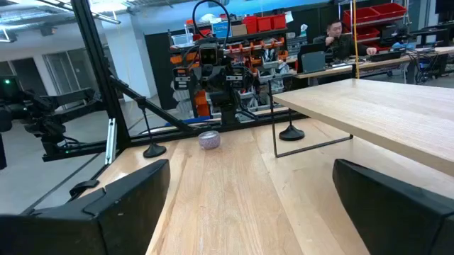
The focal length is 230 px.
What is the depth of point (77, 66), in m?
4.838
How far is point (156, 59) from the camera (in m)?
4.547
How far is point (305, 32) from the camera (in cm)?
485.9
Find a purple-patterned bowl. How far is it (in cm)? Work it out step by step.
Position in the image: (208, 137)
Endpoints: (198, 140), (220, 140)
Apparent size = 220 − 198 = 22 px
Actual size ≈ 5.9 cm
Depth = focal length × actual size / apparent size = 230 × 5.9 / 22 = 61.7 cm
